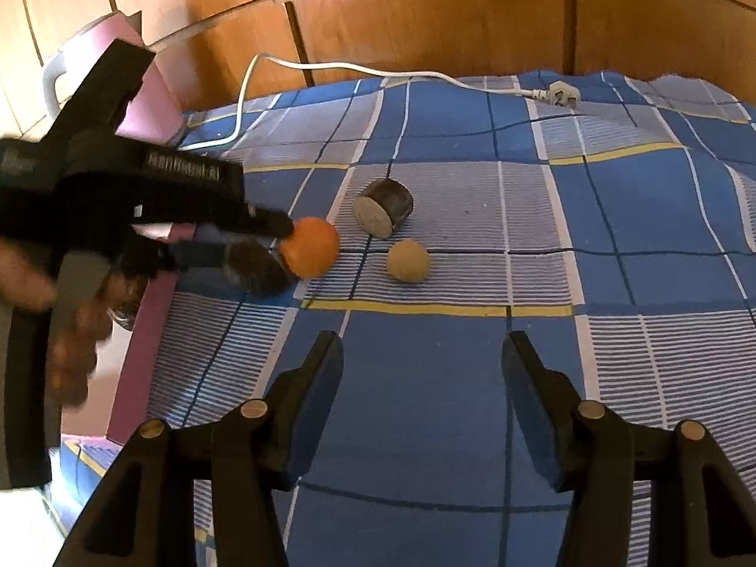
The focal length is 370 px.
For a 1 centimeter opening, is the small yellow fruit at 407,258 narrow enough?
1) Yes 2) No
2)

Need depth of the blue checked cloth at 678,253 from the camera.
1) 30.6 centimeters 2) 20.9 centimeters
2)

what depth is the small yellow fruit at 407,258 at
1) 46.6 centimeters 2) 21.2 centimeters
2)

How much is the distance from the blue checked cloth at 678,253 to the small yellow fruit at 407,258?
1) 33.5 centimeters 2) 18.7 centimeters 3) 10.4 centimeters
2)

